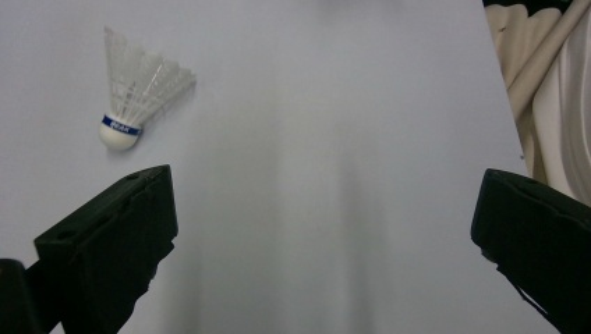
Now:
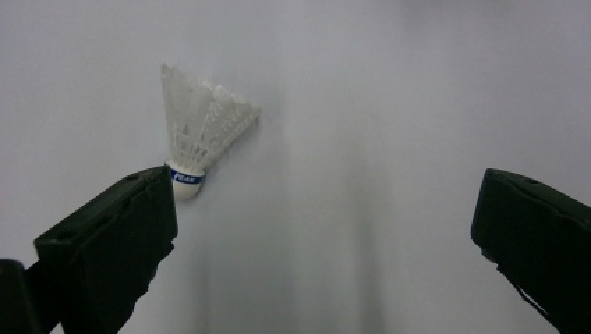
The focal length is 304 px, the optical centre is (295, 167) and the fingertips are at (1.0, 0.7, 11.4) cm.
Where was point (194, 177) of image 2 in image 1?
[129, 128]
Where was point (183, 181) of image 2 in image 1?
[119, 129]
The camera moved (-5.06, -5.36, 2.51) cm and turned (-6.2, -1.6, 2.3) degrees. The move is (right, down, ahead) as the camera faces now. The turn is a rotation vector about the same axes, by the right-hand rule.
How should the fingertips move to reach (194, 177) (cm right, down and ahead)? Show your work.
Match in image 1: (129, 128)
Lens distortion: small
Without the rotation = (129, 128) rotated by (6.2, 1.6, -2.3) degrees = (135, 101)
Disparity in y = 101 − 177 = -76 px
Pixels from centre = 101 − 167 = -66 px
Depth = (focal length × move down − pixels from centre × move ahead) / disparity = (304 × (-5.36) − (-66) × 2.51) / (-76) = (-1629.44 − (-165.66)) / (-76) = -1463.78 / (-76) = 19.3 cm
Right of the camera = (x − centre x) × depth / focal length = (194 − 295) × 19.3 / 304 = -6.4 cm
Down from the camera = (y − centre y) × depth / focal length = (177 − 167) × 19.3 / 304 = 0.6 cm
From the fingertips = (right, down, depth) − fingertips = (-6.4, 0.6, 19.3) − (1.0, 0.7, 11.4) = (-7.4, -0.1, 7.9) cm
Would the fingertips close on that exact spot? no
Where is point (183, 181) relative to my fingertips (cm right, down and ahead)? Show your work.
Match in image 1: (119, 129)
Lens distortion: small
Without the rotation = (119, 129) rotated by (6.2, 1.6, -2.3) degrees = (125, 103)
Disparity in y = 103 − 181 = -78 px
Pixels from centre = 103 − 167 = -64 px
Depth = (focal length × move down − pixels from centre × move ahead) / disparity = (304 × (-5.36) − (-64) × 2.51) / (-78) = (-1629.44 − (-160.64)) / (-78) = -1468.8 / (-78) = 18.8 cm
Right of the camera = (x − centre x) × depth / focal length = (183 − 295) × 18.8 / 304 = -6.9 cm
Down from the camera = (y − centre y) × depth / focal length = (181 − 167) × 18.8 / 304 = 0.9 cm
From the fingertips = (right, down, depth) − fingertips = (-6.9, 0.9, 18.8) − (1.0, 0.7, 11.4) = (-7.9, 0.2, 7.4) cm
Would the fingertips close on that exact spot? no
